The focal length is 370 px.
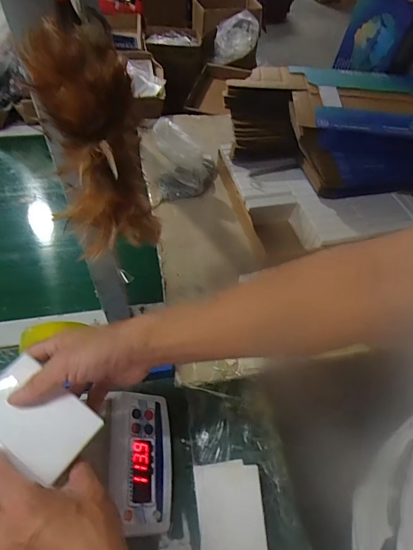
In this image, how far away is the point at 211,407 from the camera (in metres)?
0.584

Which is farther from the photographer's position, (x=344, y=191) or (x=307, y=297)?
(x=344, y=191)

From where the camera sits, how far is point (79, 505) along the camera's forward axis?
0.307m

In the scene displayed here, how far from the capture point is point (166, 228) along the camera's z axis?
0.818 meters

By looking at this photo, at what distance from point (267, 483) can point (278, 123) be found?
28.58 inches

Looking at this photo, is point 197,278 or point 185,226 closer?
point 197,278

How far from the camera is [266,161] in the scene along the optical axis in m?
0.869

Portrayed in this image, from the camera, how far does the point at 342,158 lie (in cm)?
76.6

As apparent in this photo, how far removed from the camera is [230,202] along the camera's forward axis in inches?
34.58

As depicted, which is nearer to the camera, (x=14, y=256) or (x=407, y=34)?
(x=14, y=256)

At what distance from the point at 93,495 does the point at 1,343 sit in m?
0.420

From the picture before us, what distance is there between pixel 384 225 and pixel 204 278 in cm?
40.0

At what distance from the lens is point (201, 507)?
45.6 cm

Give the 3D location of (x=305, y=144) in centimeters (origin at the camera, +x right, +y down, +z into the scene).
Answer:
(20.6, -27.3, 76.6)

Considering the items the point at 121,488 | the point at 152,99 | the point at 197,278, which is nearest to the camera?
the point at 121,488

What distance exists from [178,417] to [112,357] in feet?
0.859

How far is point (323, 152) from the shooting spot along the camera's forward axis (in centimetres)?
75.6

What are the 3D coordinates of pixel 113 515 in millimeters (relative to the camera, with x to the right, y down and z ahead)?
(-80, 207, 317)

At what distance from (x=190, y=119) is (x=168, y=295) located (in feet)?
2.162

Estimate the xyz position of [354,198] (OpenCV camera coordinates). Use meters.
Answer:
(0.329, -0.169, 0.812)

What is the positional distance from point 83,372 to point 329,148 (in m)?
0.650

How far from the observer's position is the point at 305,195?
0.806m

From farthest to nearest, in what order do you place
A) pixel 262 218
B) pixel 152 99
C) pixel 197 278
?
pixel 152 99 → pixel 262 218 → pixel 197 278
